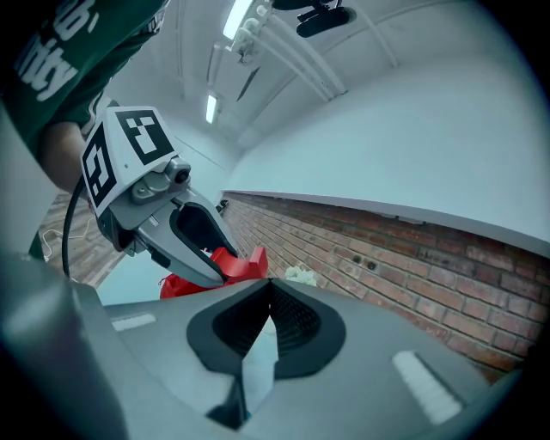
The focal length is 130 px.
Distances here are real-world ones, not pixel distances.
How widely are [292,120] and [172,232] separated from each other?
7.811ft

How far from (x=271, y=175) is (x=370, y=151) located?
0.982 m

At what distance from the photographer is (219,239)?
16.4 cm

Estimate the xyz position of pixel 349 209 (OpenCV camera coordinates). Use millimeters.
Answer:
(422, -41, 660)

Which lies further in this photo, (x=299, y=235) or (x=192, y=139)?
(x=192, y=139)

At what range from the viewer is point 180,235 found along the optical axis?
110 millimetres

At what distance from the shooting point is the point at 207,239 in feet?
0.554

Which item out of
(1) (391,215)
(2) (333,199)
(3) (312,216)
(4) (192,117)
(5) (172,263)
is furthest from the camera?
(4) (192,117)

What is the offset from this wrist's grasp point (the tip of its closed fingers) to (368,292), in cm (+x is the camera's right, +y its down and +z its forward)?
(39.2, 25.5, 30.7)

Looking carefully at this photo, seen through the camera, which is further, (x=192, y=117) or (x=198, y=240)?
(x=192, y=117)

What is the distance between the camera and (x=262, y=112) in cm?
225.7

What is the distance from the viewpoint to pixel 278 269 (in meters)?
0.856

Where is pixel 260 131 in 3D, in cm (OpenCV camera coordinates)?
(-30.3, -211.0, 286.2)

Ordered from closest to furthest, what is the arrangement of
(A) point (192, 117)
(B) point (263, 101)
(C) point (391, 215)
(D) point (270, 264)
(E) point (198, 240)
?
(E) point (198, 240), (C) point (391, 215), (D) point (270, 264), (B) point (263, 101), (A) point (192, 117)

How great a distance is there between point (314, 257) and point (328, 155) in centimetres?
66.5

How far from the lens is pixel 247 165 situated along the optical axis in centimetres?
258.7

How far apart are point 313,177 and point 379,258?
60.0cm

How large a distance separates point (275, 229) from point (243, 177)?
5.324ft

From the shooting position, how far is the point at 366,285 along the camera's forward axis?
1.419 feet

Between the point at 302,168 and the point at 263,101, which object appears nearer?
the point at 302,168

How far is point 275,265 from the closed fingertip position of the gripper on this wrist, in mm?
845

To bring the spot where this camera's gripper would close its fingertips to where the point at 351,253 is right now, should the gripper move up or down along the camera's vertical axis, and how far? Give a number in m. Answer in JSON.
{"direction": "down", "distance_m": 0.120}

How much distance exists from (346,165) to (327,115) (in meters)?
0.851

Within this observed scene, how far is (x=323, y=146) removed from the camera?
0.879m

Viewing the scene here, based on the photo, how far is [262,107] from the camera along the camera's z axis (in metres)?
2.164

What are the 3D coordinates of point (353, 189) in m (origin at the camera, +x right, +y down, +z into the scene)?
(0.374, -0.126, 0.542)

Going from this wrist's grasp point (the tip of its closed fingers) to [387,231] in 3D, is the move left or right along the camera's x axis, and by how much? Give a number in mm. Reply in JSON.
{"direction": "right", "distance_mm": 507}
